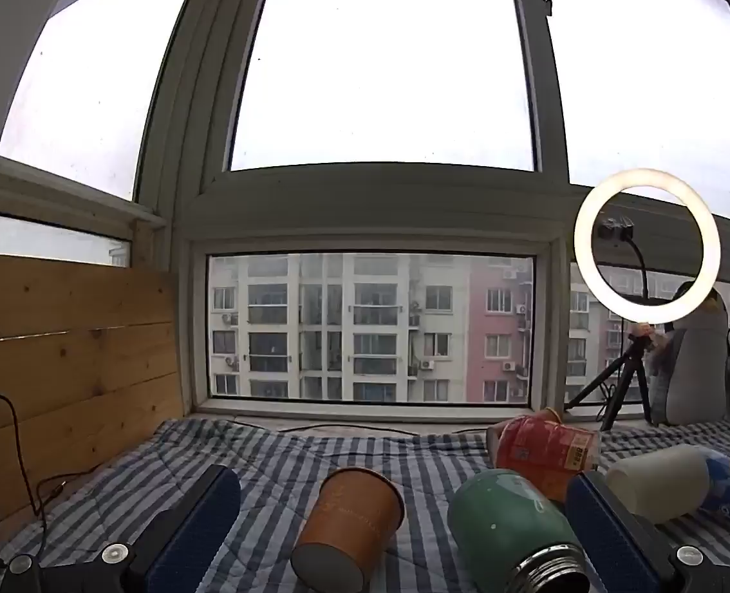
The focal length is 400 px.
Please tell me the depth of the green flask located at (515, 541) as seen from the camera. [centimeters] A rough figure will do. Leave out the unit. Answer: 20
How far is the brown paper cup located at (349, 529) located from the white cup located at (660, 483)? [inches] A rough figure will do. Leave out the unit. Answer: 11
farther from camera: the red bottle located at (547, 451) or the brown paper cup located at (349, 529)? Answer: red bottle
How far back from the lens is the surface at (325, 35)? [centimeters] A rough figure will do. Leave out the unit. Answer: 74
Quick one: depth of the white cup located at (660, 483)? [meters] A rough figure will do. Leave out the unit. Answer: 0.25
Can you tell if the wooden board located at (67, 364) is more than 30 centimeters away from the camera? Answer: yes
